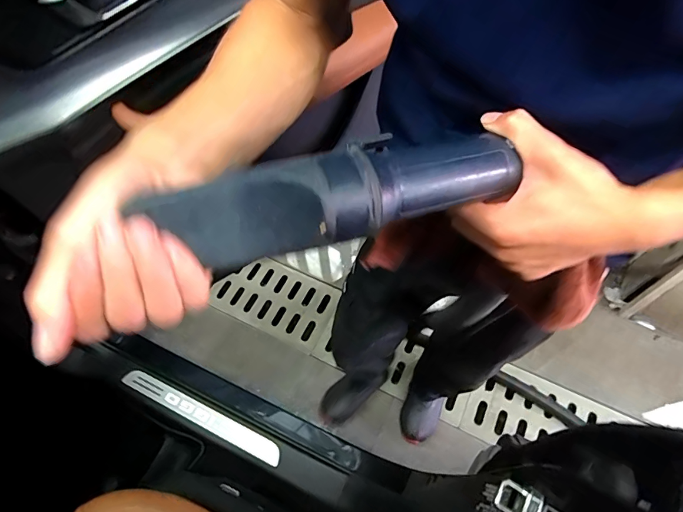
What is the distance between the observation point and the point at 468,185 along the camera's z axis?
28.8 centimetres

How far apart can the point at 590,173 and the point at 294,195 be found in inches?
7.85

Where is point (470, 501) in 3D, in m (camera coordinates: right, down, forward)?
(0.174, 0.331, 0.559)

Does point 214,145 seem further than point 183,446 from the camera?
No

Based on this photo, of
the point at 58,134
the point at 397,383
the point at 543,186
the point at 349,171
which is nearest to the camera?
the point at 349,171

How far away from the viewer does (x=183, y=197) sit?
0.23 meters

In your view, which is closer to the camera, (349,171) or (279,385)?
(349,171)

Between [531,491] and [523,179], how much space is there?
1.121ft

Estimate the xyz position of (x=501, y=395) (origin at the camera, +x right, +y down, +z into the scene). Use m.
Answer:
(0.501, 0.436, 1.294)

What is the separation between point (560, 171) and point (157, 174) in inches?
10.16

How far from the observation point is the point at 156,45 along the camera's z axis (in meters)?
0.59

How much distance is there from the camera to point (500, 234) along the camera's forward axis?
11.70 inches

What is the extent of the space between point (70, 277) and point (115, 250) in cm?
2.5

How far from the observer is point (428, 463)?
1224mm

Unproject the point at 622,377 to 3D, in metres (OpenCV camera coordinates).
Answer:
(0.884, 0.383, 1.304)

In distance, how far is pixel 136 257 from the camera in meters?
0.20

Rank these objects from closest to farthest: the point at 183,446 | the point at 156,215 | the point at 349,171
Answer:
the point at 156,215 < the point at 349,171 < the point at 183,446

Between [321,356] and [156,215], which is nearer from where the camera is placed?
[156,215]

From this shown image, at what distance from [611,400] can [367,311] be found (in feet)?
3.31

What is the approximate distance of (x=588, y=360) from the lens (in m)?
1.34

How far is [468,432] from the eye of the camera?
4.116ft

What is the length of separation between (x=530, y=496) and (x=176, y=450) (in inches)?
30.28

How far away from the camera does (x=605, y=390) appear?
4.225ft
